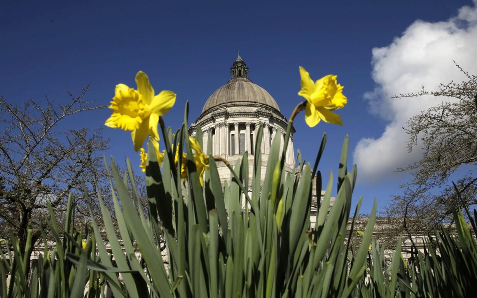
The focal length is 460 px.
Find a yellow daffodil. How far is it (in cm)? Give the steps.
Position in the image: (139, 109)
Opposite edges: (126, 129), (152, 88)
Apparent span = sqrt((152 - 126)**2 + (129 - 88)**2) = 49 px
Physical span ~ 5.9 cm
Distance = focal length * physical span / apparent span = 460 * 5.9 / 49 = 55.4 cm
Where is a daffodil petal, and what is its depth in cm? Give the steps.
Position in the image: (306, 84)
Opposite edges: (302, 67), (308, 99)
Apparent span = sqrt((308 - 302)**2 + (99 - 67)**2) = 33 px
Physical span ~ 4.0 cm
Distance = focal length * physical span / apparent span = 460 * 4.0 / 33 = 55.8 cm
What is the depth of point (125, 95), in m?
0.550
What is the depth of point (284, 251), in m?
0.561
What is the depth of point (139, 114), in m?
0.550
